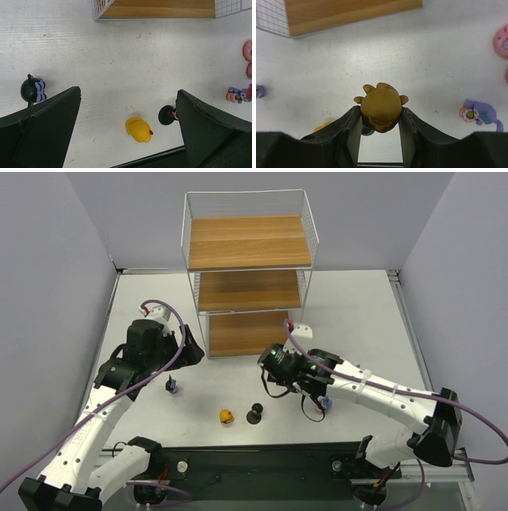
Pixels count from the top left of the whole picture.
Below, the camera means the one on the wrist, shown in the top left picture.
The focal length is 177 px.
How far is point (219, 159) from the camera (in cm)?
7.3
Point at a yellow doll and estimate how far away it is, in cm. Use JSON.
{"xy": [139, 130], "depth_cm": 33.0}
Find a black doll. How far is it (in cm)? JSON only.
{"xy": [166, 115], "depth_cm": 40.4}
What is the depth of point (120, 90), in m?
0.358
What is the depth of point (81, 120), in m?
0.331
